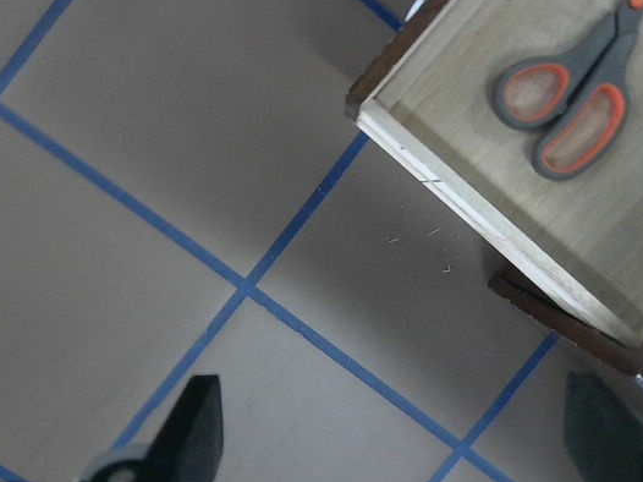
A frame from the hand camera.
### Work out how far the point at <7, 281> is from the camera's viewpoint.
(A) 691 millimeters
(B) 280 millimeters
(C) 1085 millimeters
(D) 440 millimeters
(D) 440 millimeters

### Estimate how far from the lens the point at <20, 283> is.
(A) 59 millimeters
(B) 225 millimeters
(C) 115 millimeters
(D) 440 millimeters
(D) 440 millimeters

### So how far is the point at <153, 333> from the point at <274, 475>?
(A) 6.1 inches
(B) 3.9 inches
(A) 6.1 inches

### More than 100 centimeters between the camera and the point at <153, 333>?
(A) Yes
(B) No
(B) No

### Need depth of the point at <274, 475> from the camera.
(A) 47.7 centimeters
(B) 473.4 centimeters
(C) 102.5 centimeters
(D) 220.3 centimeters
(A) 47.7 centimeters

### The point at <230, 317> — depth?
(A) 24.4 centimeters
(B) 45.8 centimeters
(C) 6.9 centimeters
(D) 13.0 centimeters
(B) 45.8 centimeters

